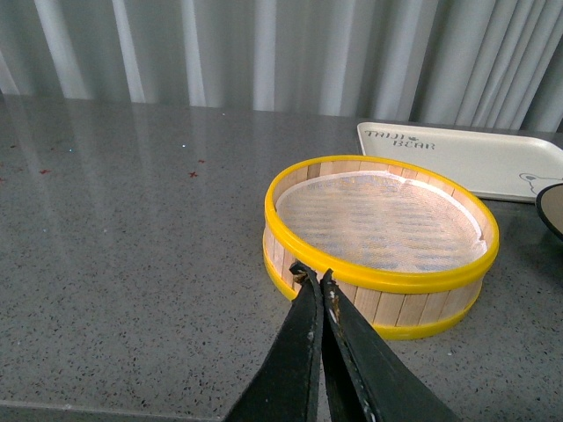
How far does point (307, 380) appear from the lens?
6.2cm

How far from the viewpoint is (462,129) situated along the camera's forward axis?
2.418 feet

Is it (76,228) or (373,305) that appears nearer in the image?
(373,305)

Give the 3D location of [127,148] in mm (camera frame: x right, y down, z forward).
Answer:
(-250, -111, 568)

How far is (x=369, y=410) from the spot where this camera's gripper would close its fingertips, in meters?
0.04

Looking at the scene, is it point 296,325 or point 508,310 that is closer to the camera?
point 296,325

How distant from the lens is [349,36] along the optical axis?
0.68 m

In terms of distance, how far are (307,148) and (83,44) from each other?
535mm

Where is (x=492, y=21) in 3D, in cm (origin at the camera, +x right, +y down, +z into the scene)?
(38.9, -36.0, 64.1)

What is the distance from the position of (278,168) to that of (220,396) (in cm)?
35.9

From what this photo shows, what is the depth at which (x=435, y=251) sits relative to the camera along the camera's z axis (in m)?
0.33

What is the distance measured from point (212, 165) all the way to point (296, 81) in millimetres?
344

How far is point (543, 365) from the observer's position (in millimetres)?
267

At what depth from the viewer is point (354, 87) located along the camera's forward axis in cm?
74.0

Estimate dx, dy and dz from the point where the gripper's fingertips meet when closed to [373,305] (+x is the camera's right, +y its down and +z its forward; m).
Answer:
(0.060, 0.045, 0.158)

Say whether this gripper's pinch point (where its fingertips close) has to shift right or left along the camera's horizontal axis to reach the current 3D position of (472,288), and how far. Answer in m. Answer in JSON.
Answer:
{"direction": "right", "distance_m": 0.144}

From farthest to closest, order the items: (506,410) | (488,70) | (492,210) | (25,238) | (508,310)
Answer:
(488,70) > (492,210) > (25,238) > (508,310) > (506,410)

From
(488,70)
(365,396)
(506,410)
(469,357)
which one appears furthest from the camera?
(488,70)

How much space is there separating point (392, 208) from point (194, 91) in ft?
1.82

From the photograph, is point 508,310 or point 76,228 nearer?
point 508,310

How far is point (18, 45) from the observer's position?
2.396 ft

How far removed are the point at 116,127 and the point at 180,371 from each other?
542 mm

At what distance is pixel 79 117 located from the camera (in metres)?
0.68

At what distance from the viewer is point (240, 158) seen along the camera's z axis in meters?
0.56

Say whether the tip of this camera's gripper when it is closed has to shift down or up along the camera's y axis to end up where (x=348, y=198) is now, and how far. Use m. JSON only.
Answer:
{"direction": "up", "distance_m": 0.043}

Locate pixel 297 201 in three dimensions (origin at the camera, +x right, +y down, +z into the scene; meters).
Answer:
(0.018, -0.016, 0.385)

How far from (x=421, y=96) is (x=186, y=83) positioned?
518mm
